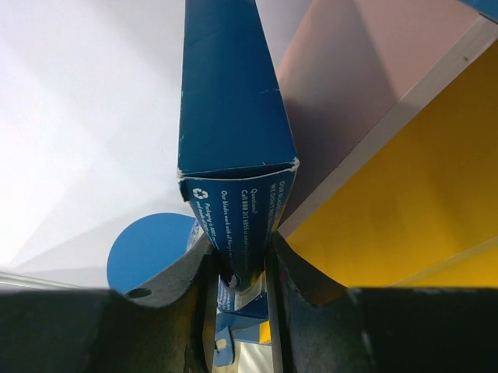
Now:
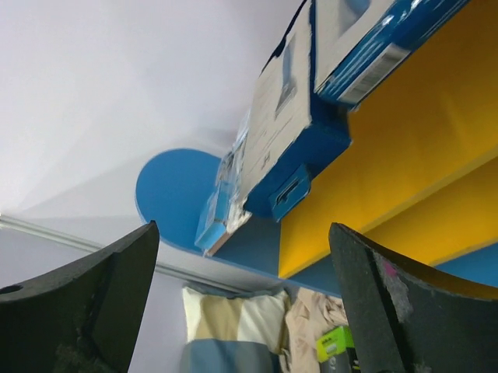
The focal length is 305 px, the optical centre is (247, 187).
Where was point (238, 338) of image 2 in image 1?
out of view
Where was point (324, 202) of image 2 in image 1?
hidden
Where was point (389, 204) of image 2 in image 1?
hidden
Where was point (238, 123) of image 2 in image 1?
hidden
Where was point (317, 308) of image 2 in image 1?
hidden
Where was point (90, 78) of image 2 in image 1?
[53, 156]
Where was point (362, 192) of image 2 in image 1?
[328, 271]
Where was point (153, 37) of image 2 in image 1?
[107, 119]
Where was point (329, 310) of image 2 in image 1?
hidden
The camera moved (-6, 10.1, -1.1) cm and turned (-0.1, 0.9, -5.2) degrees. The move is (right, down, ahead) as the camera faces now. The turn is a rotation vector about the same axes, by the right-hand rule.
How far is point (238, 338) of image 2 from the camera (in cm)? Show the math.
In image 1: out of view, so can't triangulate
Depth ≈ 88.5 cm
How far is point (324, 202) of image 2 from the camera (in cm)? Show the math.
In image 1: hidden, so can't triangulate
Depth ≈ 44.9 cm
